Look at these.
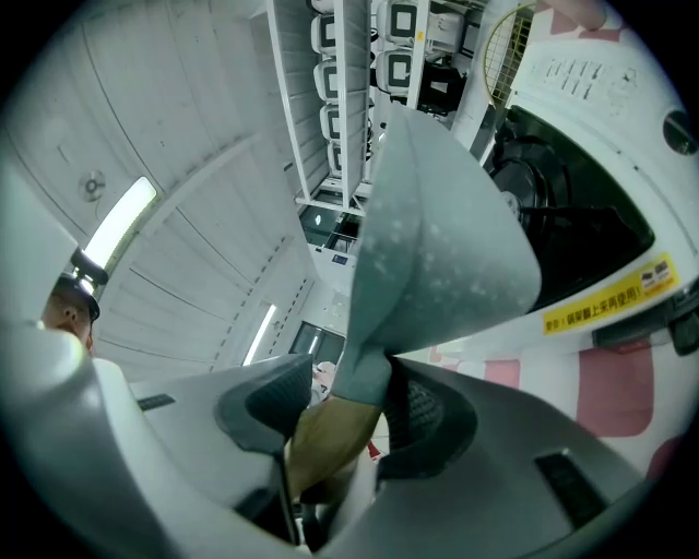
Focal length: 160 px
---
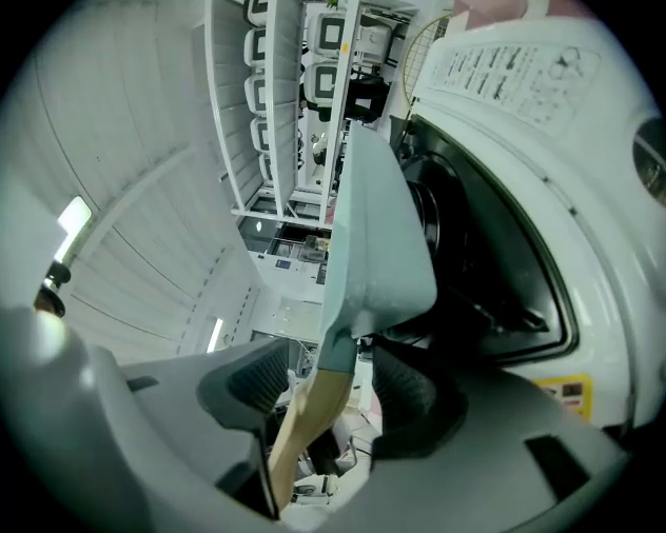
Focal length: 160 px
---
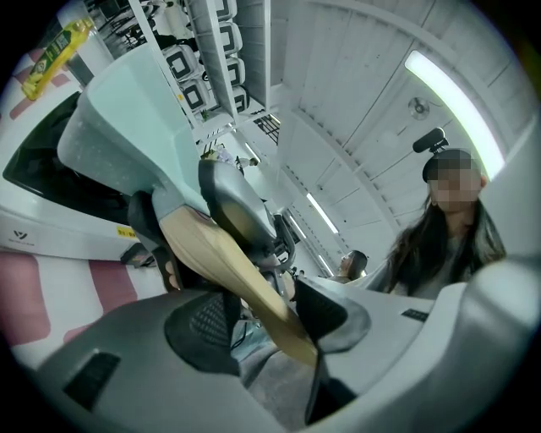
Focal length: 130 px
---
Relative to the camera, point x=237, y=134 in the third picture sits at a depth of 4.45m.
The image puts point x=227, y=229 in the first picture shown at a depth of 1.86m.
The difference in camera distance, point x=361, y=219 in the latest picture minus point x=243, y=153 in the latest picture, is -1.98m.
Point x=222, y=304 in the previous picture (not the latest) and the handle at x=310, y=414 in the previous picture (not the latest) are 3.89m apart.
